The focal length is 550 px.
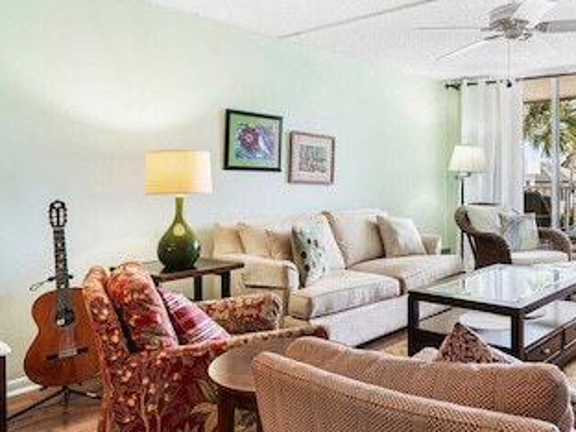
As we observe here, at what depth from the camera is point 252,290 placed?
365 centimetres

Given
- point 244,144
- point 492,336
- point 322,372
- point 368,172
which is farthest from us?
point 368,172

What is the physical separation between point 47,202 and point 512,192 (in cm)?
441

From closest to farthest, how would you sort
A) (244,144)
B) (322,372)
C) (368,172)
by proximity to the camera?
(322,372) < (244,144) < (368,172)

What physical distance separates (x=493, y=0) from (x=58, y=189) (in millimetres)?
2905

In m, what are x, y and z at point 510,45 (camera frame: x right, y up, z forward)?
(1.93, 1.48, 4.42)

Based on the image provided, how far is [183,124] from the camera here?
397cm

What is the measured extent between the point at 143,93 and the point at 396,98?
2790 mm

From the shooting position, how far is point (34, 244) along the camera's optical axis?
337 centimetres

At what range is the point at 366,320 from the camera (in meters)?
3.67

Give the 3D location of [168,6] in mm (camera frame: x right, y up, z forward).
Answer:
(-771, 1418, 3823)

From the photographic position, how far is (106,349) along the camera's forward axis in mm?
1986

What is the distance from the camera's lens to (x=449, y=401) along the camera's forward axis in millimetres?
980

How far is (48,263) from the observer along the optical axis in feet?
11.3

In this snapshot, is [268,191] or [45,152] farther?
[268,191]

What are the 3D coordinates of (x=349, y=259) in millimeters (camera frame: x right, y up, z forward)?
(526, -348, 4449)

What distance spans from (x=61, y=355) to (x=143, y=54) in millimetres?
1902

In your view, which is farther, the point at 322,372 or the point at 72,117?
the point at 72,117

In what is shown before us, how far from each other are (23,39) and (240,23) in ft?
4.81

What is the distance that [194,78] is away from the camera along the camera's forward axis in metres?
4.01

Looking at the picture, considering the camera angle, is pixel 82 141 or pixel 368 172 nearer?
pixel 82 141

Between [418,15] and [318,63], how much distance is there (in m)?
1.27

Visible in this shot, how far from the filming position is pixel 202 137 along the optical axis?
13.4 feet
